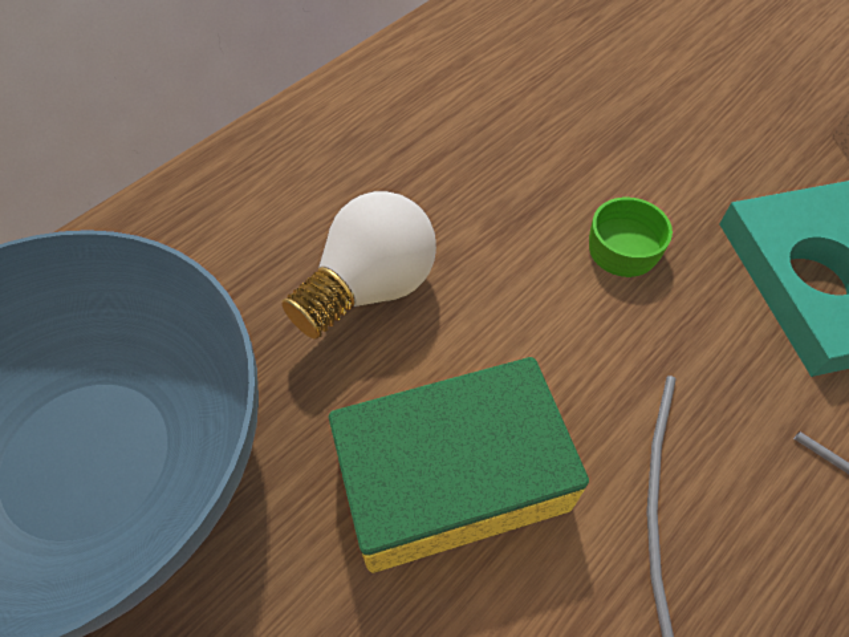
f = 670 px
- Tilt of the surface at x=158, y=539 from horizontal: 31 degrees
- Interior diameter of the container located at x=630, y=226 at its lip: 1.5 in
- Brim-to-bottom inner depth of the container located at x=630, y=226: 0.6 in
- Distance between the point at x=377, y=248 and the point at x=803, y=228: 9.1 in
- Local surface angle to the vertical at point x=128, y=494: 90 degrees
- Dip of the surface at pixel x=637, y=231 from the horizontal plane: 1 degree
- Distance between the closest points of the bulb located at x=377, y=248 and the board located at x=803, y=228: 6.6 in
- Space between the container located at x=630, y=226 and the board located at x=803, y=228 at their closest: 1.6 in
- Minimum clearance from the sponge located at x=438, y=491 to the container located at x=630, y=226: 3.5 in
